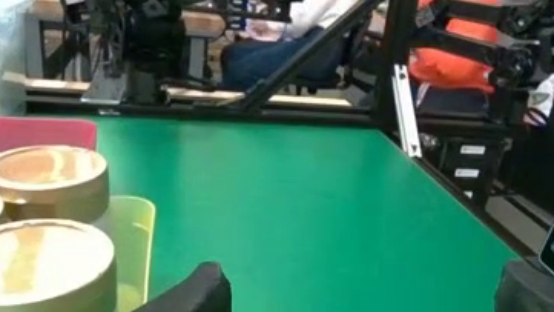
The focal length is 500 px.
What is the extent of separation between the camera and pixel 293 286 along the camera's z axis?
1.292 ft

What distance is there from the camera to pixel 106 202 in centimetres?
30.9

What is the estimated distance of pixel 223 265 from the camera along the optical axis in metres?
0.412

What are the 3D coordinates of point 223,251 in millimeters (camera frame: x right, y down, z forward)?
(-46, 83, 433)

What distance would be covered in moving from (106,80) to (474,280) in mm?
573

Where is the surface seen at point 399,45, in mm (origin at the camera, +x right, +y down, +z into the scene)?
(215, -191, 870)

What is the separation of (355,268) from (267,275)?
8.0cm

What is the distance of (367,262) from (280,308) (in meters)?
0.107

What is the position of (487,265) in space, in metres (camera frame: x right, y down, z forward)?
(0.200, 0.103, 0.451)

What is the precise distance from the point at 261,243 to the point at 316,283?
72 millimetres

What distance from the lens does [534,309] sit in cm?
8.3

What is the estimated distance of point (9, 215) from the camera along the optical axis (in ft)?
0.897

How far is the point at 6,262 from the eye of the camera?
209 mm

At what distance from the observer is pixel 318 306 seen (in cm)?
37.3

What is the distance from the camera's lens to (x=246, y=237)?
1.510ft

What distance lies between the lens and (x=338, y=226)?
49.6cm

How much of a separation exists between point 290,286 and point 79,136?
10.08 inches
